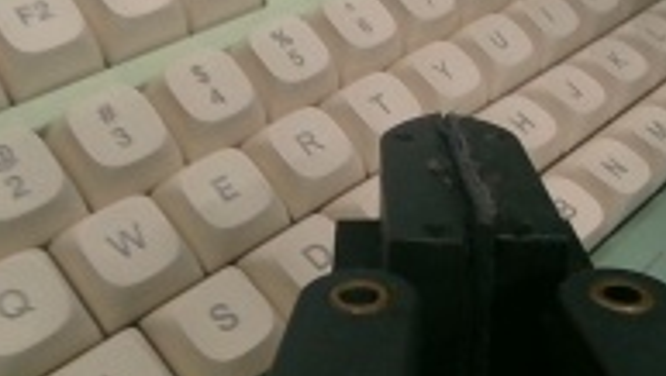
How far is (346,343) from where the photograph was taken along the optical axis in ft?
0.223

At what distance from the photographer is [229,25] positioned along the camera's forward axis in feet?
0.508

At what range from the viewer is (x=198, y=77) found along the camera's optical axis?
13.7cm

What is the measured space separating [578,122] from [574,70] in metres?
0.015

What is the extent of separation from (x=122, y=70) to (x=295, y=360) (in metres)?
0.091

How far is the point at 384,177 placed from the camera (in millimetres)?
93

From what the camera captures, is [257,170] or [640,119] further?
[640,119]

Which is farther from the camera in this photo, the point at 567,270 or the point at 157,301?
the point at 157,301

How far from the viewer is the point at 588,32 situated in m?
0.182

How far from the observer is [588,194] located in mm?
146

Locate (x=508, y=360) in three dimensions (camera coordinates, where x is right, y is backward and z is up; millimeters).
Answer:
(19, -81, -19)

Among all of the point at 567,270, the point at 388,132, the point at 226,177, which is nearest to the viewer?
the point at 567,270

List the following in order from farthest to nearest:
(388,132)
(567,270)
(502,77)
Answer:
(502,77) → (388,132) → (567,270)

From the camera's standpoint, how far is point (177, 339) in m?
0.111

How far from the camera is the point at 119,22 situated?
0.457 feet

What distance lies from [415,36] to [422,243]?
0.303ft

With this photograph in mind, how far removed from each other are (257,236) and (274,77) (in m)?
0.032

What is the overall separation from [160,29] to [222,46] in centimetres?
1.3

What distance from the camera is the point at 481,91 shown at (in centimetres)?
15.8

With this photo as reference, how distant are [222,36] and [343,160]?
0.039 metres

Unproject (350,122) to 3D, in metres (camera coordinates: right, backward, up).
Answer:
(0.003, -0.143, 0.013)

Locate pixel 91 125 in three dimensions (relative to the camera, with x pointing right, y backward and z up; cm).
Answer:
(-4.0, -12.5, 1.0)
